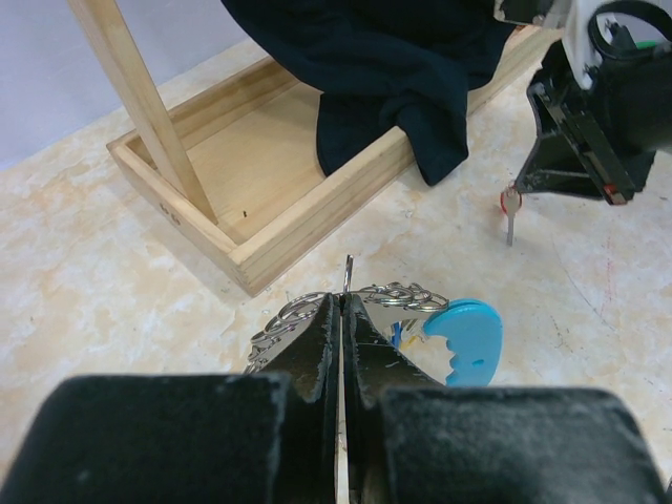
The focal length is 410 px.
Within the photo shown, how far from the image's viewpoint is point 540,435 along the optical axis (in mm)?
32

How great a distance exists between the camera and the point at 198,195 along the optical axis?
0.38 metres

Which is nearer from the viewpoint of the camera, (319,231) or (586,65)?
(586,65)

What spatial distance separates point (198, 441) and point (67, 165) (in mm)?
583

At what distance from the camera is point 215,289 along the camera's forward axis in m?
0.37

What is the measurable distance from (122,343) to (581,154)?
37.3 centimetres

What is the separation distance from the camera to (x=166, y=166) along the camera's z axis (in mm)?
350

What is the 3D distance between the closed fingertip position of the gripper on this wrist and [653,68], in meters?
0.21

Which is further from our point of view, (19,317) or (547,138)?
(19,317)

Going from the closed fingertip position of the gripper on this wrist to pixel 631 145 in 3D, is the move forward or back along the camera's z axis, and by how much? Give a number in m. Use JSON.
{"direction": "forward", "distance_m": 0.083}

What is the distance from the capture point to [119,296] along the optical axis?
0.38 m

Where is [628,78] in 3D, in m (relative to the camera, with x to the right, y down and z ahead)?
(0.155, -0.094, 0.220)

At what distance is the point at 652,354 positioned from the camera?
302 mm

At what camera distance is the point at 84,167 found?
1.621 ft

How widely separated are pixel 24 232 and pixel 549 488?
1.774ft

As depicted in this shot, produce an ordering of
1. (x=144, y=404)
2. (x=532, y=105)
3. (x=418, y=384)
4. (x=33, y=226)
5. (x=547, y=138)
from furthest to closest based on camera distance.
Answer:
1. (x=33, y=226)
2. (x=547, y=138)
3. (x=532, y=105)
4. (x=418, y=384)
5. (x=144, y=404)

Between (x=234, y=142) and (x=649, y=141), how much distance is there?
404mm

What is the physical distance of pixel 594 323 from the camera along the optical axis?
12.62 inches

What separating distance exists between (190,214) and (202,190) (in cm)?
3.2

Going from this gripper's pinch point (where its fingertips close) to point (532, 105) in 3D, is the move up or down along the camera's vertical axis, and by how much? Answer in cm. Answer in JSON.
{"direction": "up", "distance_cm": 11.0}

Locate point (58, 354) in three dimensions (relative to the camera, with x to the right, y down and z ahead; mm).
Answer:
(-240, 86, 344)

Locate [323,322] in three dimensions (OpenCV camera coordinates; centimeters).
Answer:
(-0.5, 2.0, 11.6)

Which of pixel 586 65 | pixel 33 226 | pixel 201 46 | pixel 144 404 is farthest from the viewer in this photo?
pixel 201 46

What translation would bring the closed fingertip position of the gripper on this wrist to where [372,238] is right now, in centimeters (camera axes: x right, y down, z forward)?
(2.8, -3.2, 24.2)

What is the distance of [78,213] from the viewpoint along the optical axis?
44.7cm

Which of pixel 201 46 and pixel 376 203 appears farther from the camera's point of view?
pixel 201 46

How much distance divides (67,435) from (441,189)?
0.42m
